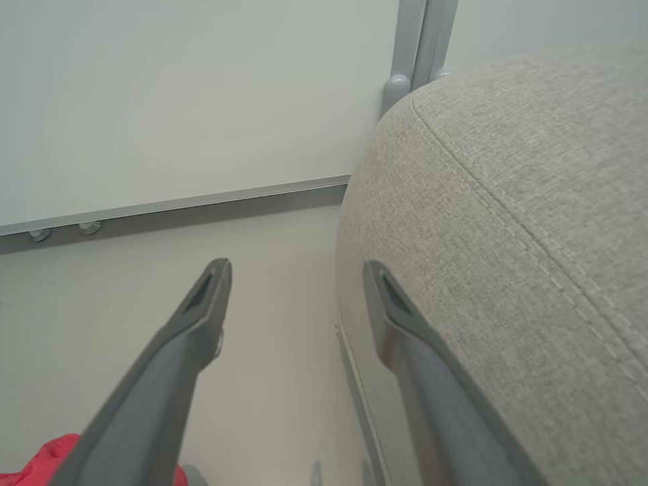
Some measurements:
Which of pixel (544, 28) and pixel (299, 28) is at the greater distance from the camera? pixel (544, 28)
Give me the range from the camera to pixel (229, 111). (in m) 0.437
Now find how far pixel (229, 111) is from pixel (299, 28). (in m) 0.135
